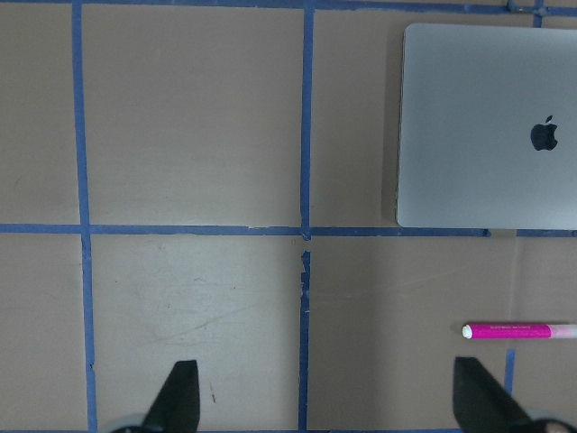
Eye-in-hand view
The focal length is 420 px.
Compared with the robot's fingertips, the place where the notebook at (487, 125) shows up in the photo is higher.
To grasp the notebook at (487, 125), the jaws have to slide right.
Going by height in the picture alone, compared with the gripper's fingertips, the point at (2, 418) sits lower.
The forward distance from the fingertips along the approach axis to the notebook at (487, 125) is 12 in.
